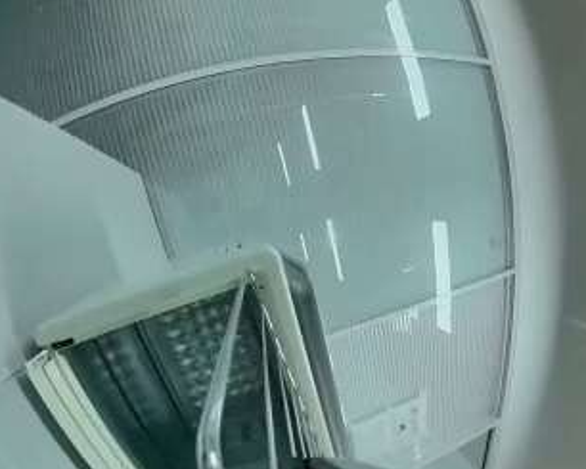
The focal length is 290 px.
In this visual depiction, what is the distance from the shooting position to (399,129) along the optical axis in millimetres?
1168

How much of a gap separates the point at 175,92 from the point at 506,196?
61.58 inches

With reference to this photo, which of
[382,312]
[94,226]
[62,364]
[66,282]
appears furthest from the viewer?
[382,312]

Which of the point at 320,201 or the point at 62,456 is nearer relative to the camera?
the point at 62,456

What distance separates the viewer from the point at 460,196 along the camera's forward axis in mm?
1254

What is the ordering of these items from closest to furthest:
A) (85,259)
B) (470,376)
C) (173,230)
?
(85,259) < (173,230) < (470,376)

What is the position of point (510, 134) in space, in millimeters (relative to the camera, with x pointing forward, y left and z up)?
(1304, -1097, 567)

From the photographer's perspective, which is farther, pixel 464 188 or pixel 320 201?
pixel 464 188

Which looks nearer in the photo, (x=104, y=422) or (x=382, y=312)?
(x=104, y=422)

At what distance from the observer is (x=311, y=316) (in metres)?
0.269

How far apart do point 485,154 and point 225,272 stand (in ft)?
4.928

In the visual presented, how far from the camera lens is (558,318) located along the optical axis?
4.953 feet

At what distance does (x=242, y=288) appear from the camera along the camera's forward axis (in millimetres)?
253

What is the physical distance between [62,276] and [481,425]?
7.302ft

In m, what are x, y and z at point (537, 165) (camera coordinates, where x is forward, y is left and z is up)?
(1.384, -1.361, 0.464)

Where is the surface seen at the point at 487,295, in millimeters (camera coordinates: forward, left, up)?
(1324, -1023, -278)

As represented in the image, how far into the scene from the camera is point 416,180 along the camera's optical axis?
1.195 m

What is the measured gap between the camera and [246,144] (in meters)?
1.037

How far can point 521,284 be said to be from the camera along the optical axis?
139.4 centimetres

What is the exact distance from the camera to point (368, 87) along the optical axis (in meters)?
1.132

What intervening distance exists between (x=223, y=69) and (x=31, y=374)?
3.569 ft

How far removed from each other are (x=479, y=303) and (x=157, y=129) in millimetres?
1633
